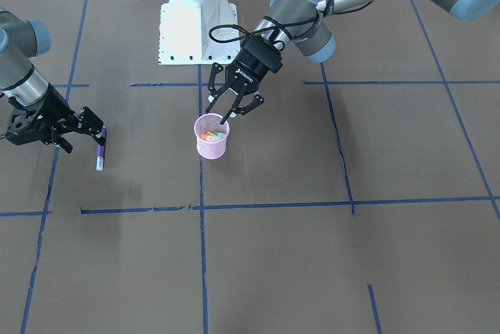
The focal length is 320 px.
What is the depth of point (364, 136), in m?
0.947
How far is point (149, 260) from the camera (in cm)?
77.5
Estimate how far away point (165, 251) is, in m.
0.784
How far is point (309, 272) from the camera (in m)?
0.779
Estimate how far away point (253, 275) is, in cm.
77.1
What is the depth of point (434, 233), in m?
0.833
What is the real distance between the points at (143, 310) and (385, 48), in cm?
109.3
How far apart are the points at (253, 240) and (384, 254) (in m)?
0.334
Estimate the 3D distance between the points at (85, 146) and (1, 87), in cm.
32.4
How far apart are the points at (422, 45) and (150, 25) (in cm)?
94.1
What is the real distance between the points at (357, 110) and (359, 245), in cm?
41.6
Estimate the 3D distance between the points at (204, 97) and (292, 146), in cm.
30.3
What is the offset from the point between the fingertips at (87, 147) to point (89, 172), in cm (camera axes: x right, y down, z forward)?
-3.5, 6.2, 9.5
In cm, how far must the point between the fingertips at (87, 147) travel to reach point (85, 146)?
13.6
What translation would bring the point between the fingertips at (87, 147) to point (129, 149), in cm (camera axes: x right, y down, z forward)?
6.3, -0.4, 12.6
